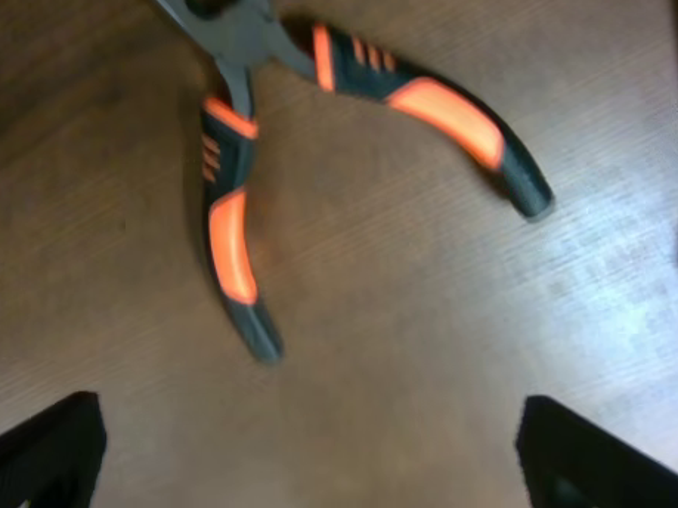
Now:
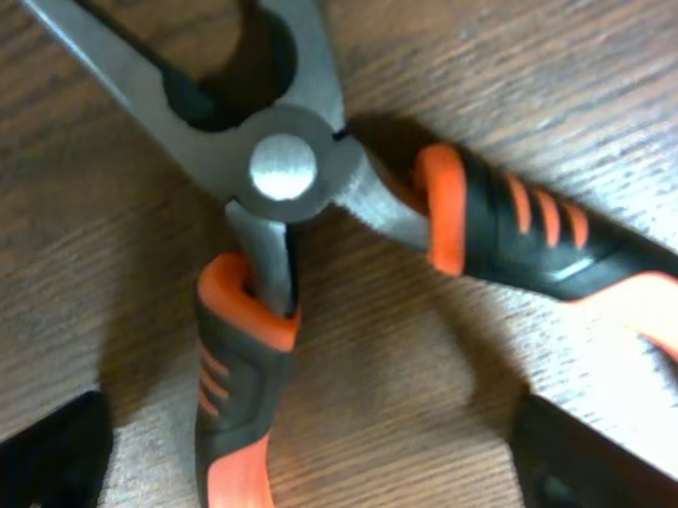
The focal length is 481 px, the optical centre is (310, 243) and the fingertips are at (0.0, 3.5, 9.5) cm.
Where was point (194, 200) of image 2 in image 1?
[200, 65]
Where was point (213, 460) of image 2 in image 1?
[211, 202]
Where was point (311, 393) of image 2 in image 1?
[272, 192]
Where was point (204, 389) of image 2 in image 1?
[206, 163]
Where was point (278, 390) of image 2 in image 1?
[247, 166]
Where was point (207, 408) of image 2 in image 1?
[208, 176]
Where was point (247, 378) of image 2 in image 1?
[228, 154]
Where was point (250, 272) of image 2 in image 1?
[230, 97]
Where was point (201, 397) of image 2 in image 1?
[207, 174]
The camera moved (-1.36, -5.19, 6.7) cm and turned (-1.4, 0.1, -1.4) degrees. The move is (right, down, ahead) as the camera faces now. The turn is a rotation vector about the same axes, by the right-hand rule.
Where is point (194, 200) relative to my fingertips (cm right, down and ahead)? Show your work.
In image 1: (200, 65)
Lens distortion: small
With the camera's turn undone = (200, 65) rotated by (1.4, -0.1, 1.4) degrees = (203, 49)
Parallax in y = 49 - 200 = -151 px
Pixels from centre = 49 - 243 = -194 px
Depth = (focal length * move down - pixels from centre * move ahead) / parallax = (481 * (-5.19) - (-194) * 6.7) / (-151) = (-2496.39 - (-1299.8)) / (-151) = -1196.59 / (-151) = 7.9 cm
Right of the camera = (x - centre x) * depth / focal length = (194 - 310) * 7.9 / 481 = -1.9 cm
Down from the camera = (y - centre y) * depth / focal length = (200 - 243) * 7.9 / 481 = -0.7 cm
From the fingertips = (right, down, depth) - fingertips = (-1.9, -0.7, 7.9) - (0.0, 3.5, 9.5) = (-1.9, -4.2, -1.6) cm
Between the fingers? no
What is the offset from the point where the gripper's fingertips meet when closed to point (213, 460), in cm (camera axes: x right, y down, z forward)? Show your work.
In image 1: (211, 202)
Lens distortion: small
With the camera's turn undone = (211, 202) rotated by (1.4, -0.1, 1.4) degrees = (211, 188)
Parallax in y = 188 - 460 = -272 px
Pixels from centre = 188 - 243 = -55 px
Depth = (focal length * move down - pixels from centre * move ahead) / parallax = (481 * (-5.19) - (-55) * 6.7) / (-272) = (-2496.39 - (-368.5)) / (-272) = -2127.89 / (-272) = 7.8 cm
Right of the camera = (x - centre x) * depth / focal length = (213 - 310) * 7.8 / 481 = -1.6 cm
Down from the camera = (y - centre y) * depth / focal length = (460 - 243) * 7.8 / 481 = 3.5 cm
From the fingertips = (right, down, depth) - fingertips = (-1.6, 3.5, 7.8) - (0.0, 3.5, 9.5) = (-1.6, 0.0, -1.7) cm
Between the fingers? yes
